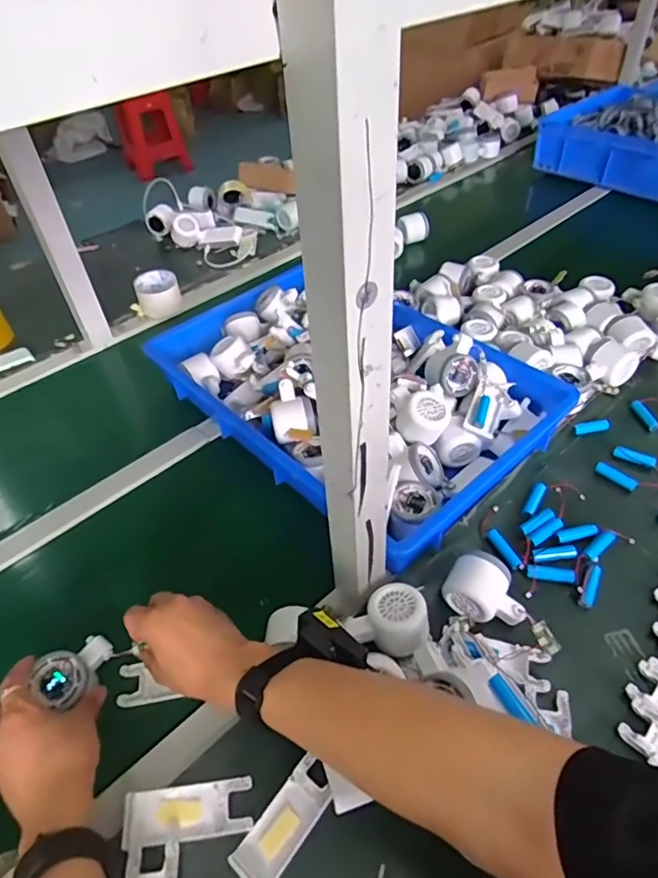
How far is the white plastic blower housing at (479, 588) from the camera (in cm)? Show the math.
Opposite edges: (446, 604), (520, 604)
Physical size ≈ 7.7 cm
Size in pixels = 520 − 446 = 74 px
Focal length ≈ 530 px
Distance from the camera = focal length × physical size / size in pixels = 530 × 7.7 / 74 = 55.1 cm
